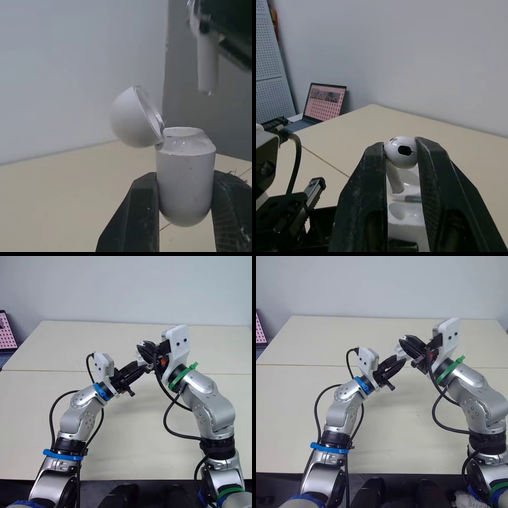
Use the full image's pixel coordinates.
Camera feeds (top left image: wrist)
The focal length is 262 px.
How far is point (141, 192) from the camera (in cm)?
7.8
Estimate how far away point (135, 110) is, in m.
0.079
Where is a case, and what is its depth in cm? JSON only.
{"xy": [183, 177], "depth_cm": 8.1}
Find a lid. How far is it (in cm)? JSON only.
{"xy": [135, 126], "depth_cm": 8.0}
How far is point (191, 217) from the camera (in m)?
0.086
